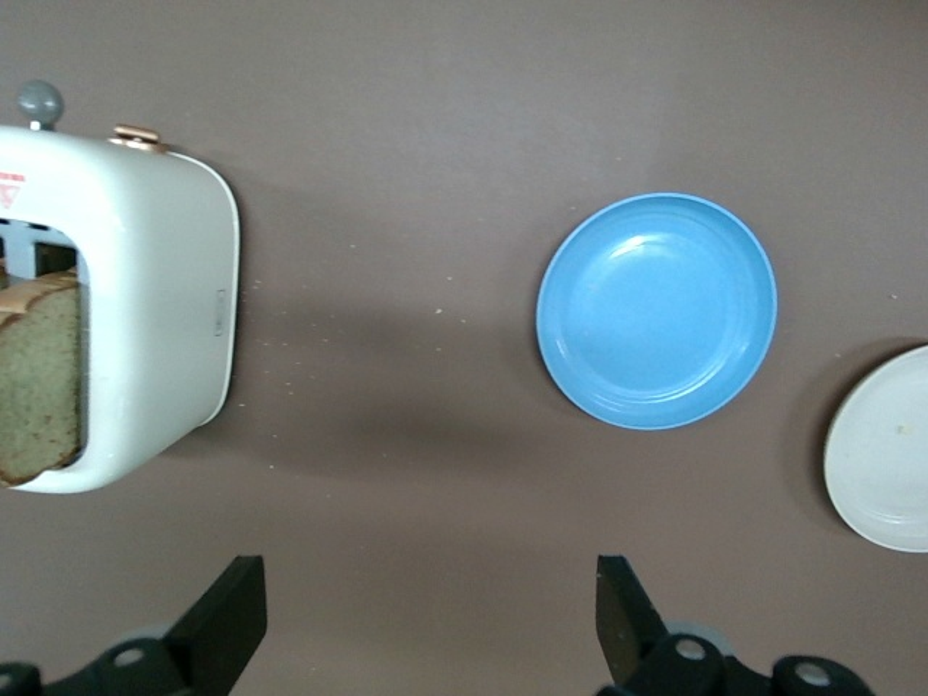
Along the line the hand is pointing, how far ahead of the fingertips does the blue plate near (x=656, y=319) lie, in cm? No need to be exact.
33 cm.
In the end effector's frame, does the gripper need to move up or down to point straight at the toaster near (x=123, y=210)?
Up.
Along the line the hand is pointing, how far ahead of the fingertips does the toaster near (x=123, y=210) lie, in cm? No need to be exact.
17 cm.
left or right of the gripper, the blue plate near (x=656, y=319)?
Right.
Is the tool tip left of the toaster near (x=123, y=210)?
No.
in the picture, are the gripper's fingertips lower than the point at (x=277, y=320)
Yes.
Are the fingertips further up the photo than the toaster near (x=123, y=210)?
No.
